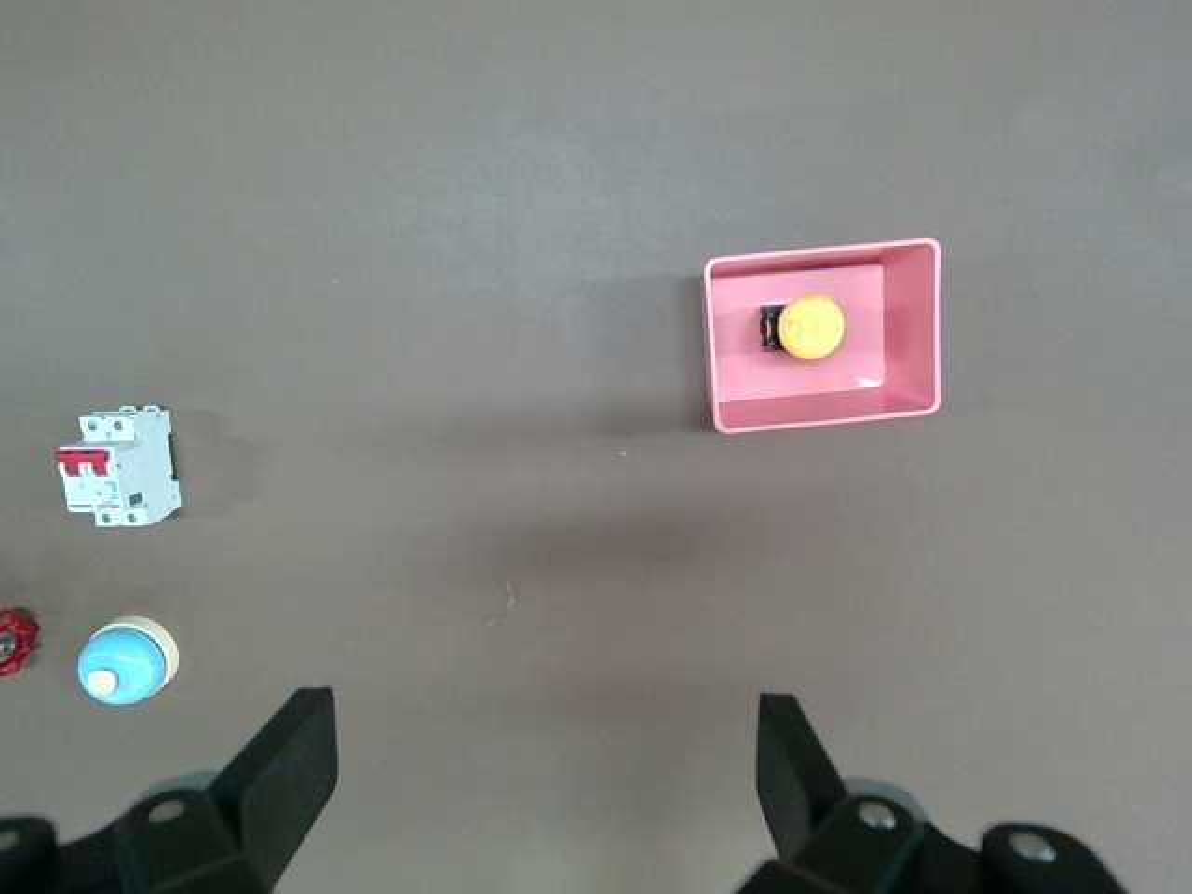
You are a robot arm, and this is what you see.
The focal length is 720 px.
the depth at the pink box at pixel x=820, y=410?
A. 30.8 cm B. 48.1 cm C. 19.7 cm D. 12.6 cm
B.

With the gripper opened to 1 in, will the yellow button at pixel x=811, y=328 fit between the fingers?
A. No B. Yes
A.

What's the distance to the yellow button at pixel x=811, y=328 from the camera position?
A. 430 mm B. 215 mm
A.

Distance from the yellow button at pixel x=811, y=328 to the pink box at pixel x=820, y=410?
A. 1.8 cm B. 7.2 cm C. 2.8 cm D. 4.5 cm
B.

